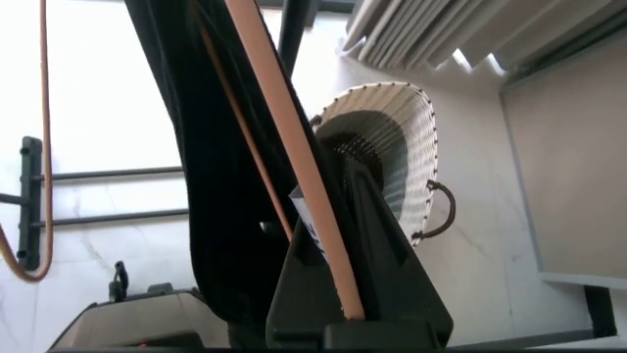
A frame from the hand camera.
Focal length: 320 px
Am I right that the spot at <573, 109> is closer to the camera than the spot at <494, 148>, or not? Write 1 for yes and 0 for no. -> 1
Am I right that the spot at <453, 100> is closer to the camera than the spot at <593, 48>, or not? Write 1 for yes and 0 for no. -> 0
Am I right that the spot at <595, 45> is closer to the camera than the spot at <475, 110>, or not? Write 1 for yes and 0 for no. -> 1
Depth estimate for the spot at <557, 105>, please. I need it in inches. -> The camera sees the spot at <557, 105> at a depth of 45.8 inches.
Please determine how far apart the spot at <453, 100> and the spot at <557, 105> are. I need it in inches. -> distance from the spot at <453, 100> to the spot at <557, 105> is roughly 14.2 inches
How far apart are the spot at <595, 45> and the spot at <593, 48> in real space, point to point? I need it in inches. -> The actual distance between the spot at <595, 45> and the spot at <593, 48> is close to 0.4 inches.
